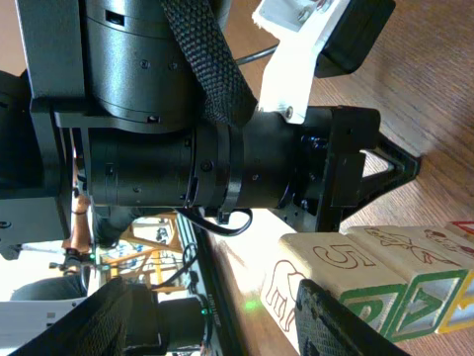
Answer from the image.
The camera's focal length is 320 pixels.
With respect to the gripper, is the pale wooden block located at (413,256) located on the left or on the right?
right
Along the gripper's forward direction, how far do the fingertips have left to the pale wooden block located at (413,256) in mm?
17 mm
